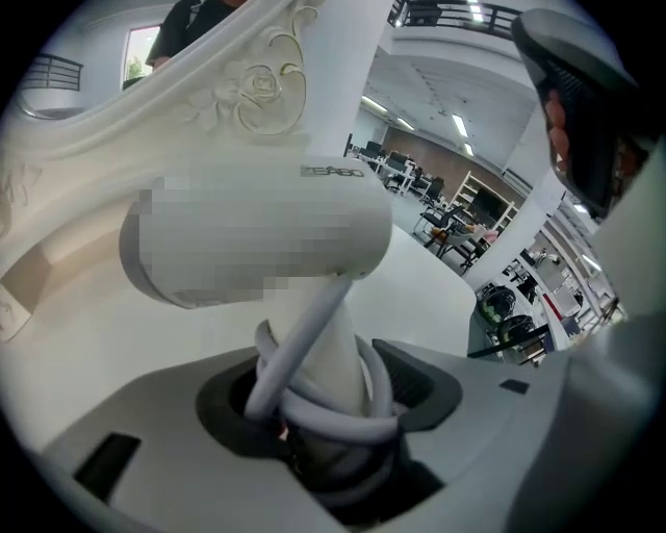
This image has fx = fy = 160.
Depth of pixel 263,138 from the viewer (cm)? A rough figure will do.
21 cm
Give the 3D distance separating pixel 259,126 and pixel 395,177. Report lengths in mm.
5188 mm
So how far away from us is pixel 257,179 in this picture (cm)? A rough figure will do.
6 cm
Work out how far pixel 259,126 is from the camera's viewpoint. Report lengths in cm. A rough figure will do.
19 cm
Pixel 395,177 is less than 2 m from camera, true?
No
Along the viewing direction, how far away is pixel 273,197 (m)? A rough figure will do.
0.06 m
